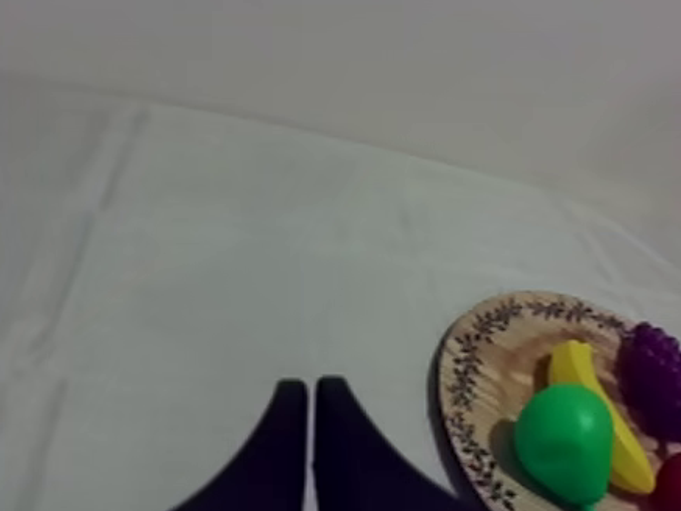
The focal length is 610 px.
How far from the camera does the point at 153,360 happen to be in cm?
35.5

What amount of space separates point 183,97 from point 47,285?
1.123ft

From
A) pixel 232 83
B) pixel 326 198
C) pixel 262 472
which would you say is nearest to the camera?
pixel 262 472

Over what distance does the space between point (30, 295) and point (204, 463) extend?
167 mm

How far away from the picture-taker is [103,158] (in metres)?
0.524

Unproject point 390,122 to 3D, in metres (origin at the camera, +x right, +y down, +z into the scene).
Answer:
(0.059, -0.156, 0.697)

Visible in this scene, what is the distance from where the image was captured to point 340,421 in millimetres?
102

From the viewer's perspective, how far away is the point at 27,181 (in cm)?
45.8

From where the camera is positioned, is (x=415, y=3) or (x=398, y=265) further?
(x=415, y=3)

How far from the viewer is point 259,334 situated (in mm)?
403

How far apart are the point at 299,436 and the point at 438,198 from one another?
0.568 metres

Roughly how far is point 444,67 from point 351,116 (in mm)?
124

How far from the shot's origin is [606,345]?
509 millimetres

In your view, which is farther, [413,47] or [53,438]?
[413,47]

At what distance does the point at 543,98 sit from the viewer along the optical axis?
70.1cm

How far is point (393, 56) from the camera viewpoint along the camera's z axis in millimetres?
656

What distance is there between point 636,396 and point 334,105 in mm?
448

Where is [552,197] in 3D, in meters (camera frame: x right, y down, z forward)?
(0.278, -0.076, 0.753)

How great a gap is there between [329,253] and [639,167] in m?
0.528

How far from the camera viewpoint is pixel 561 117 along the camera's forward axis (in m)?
0.718

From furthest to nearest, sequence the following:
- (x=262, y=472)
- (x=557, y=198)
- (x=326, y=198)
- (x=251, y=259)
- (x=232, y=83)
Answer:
(x=557, y=198) > (x=232, y=83) > (x=326, y=198) > (x=251, y=259) > (x=262, y=472)

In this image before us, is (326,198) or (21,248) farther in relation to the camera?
(326,198)

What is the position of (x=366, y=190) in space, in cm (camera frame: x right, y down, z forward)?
(2.7, -6.6, 61.4)
